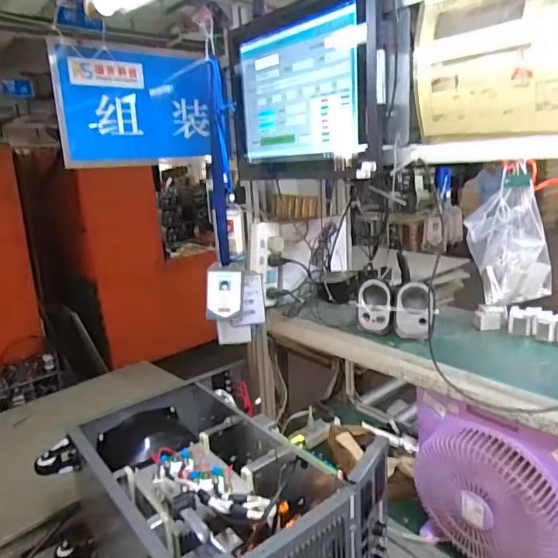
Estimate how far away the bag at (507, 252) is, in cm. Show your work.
Edges: (502, 186), (528, 301)
Real size: about 26.1 cm
Size in the image = sqrt((528 - 502)^2 + (301 - 186)^2) = 118 px
Focal length: about 460 px
Distance from the camera = focal length * real size / size in the image = 460 * 26.1 / 118 = 101.7 cm
